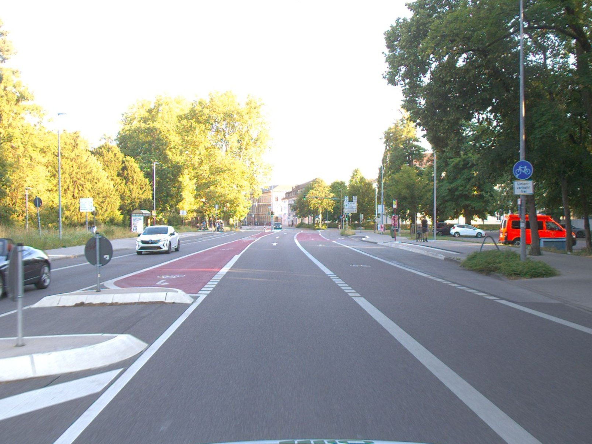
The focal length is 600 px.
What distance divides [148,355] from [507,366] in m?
4.07

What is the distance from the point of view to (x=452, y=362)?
6.79 meters

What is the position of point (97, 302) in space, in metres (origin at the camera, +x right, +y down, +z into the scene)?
(-3.78, 1.45, 11.37)

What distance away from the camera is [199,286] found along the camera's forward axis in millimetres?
14606

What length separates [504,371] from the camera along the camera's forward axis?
20.8ft

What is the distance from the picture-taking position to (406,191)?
2095 inches

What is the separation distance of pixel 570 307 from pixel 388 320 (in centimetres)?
440

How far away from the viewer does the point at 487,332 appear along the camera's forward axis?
8.82m

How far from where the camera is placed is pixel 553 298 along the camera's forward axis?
13.4 meters

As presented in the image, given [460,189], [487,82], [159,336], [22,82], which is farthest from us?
[460,189]

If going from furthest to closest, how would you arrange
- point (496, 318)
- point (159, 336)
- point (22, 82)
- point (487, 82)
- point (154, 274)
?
point (22, 82) → point (487, 82) → point (154, 274) → point (496, 318) → point (159, 336)

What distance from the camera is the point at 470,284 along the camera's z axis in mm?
15961

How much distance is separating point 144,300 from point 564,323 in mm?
7443

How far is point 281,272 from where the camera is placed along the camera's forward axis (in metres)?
18.9

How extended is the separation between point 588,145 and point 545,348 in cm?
2812

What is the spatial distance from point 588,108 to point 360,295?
66.9 feet

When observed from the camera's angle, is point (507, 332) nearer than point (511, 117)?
Yes

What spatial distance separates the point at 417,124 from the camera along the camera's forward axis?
27.5 meters

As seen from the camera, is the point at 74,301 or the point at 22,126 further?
the point at 22,126

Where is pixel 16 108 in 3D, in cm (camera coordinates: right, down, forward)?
(-2929, -1128, 6251)

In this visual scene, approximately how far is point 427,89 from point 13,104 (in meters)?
48.8

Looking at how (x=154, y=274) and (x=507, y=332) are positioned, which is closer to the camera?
(x=507, y=332)

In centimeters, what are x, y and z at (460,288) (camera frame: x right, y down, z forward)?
(409, 158, 1482)
